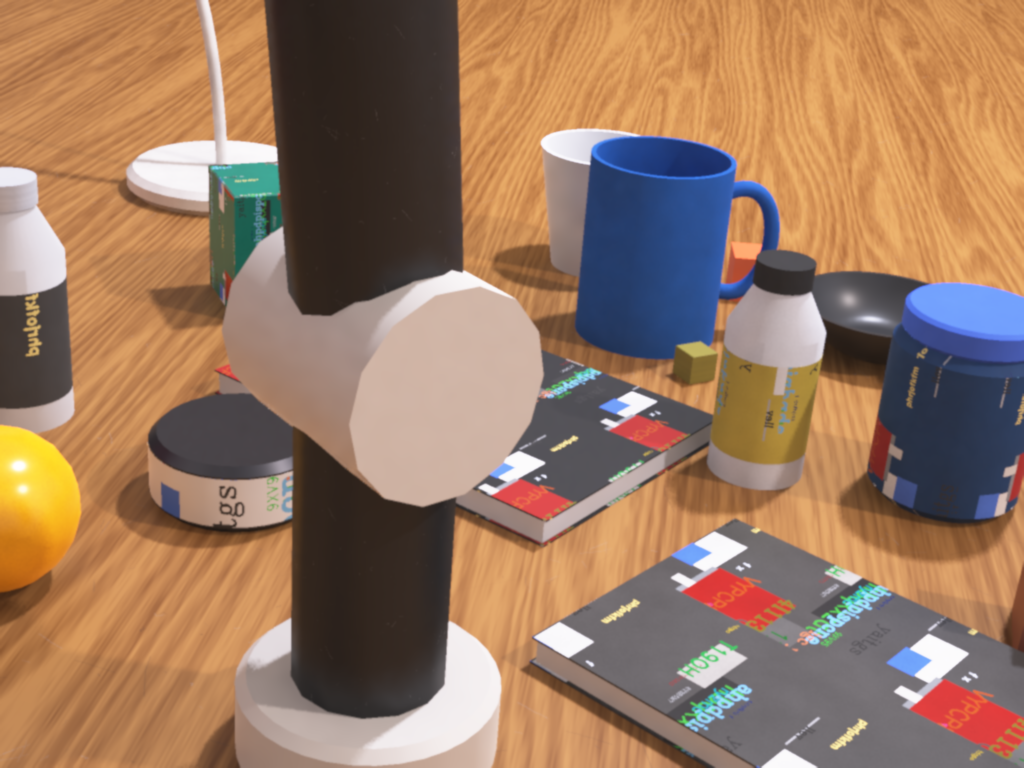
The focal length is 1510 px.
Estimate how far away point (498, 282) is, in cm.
101.7
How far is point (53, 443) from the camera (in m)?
0.770
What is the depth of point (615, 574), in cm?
69.4
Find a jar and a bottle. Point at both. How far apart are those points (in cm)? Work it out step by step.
Jar: pixel (953, 405), depth ~ 72.9 cm
Bottle: pixel (768, 376), depth ~ 75.0 cm
Gap across the image ~ 8.7 cm
Depth gap = 75.0 - 72.9 = 2.1 cm
Total distance = sqrt(gap across the image**2 + depth gap**2) = sqrt(8.7**2 + 2.1**2) = 8.9 cm
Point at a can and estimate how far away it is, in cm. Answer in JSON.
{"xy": [222, 464], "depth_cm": 69.0}
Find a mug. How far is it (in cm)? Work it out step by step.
Pixel: (659, 244)
Edges: (669, 358), (690, 141)
Span in pixels = sqrt((690 - 669)**2 + (358 - 141)**2) = 218 px
True span ~ 14.0 cm
Distance from the camera = focal length * true span / span in pixels = 1510 * 14.0 / 218 = 97.0 cm
